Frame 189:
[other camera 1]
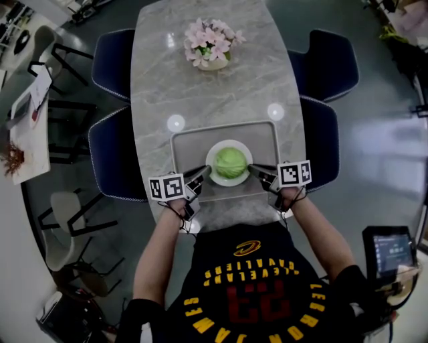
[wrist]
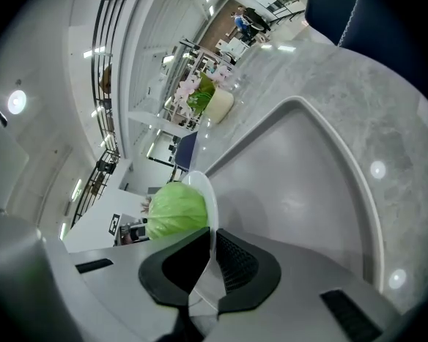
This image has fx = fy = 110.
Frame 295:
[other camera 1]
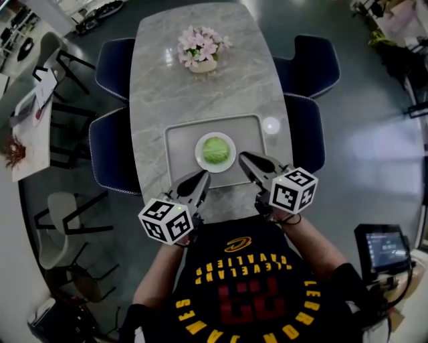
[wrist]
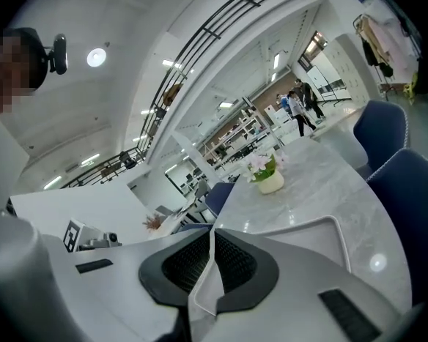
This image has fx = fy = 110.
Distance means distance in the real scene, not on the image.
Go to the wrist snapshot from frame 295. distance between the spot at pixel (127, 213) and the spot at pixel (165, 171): 332.6 cm.
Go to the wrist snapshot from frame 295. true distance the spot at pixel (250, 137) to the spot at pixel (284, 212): 261.1 cm.
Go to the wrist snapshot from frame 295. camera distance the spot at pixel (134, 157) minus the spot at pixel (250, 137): 177.0 cm.
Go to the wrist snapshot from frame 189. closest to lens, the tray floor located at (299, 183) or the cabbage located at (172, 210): The tray floor.
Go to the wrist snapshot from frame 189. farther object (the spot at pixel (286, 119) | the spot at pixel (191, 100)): The spot at pixel (191, 100).
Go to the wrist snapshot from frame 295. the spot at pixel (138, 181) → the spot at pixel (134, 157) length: 113.4 cm.
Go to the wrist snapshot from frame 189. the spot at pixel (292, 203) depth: 9.9 cm.
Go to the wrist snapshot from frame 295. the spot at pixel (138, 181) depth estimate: 433.1 cm.
